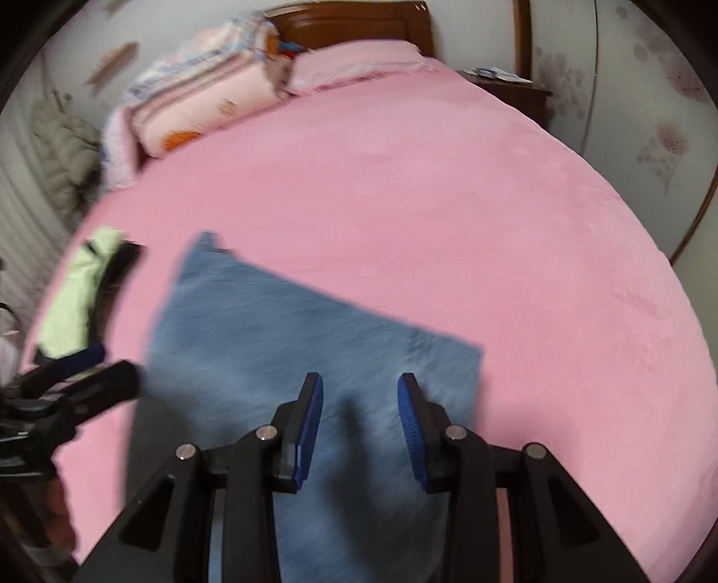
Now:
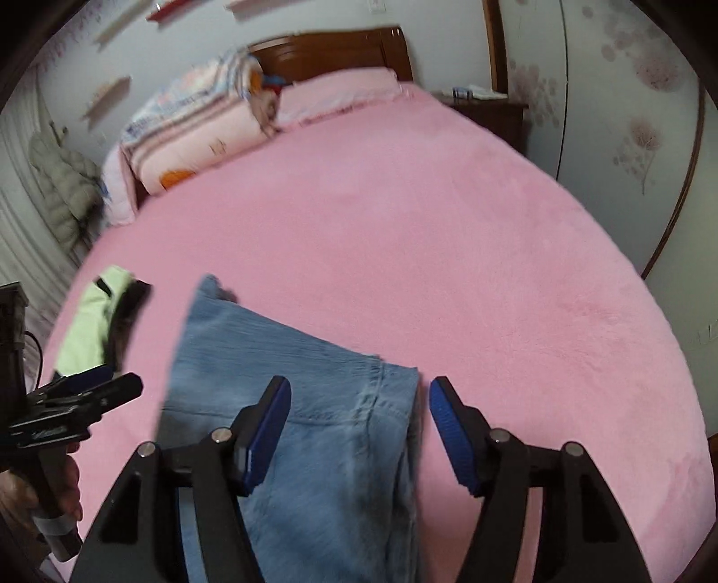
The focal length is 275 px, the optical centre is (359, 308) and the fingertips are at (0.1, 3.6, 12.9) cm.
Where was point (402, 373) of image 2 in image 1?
[459, 351]
